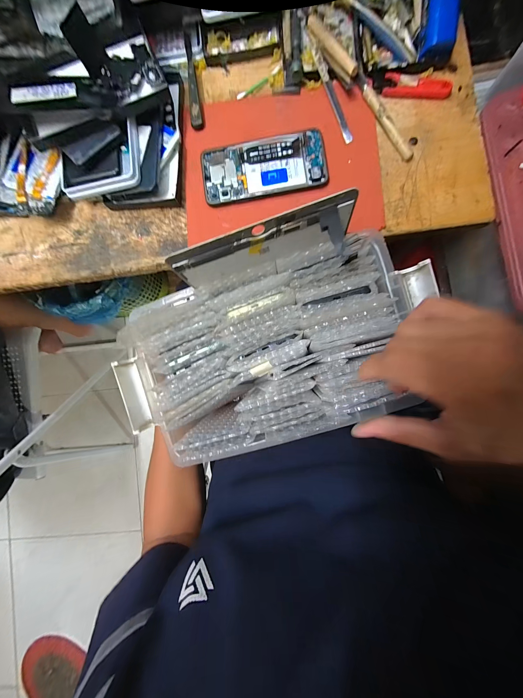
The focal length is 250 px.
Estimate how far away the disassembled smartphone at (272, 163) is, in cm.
31.8
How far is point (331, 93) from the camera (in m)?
0.31
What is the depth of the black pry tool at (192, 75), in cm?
33.2
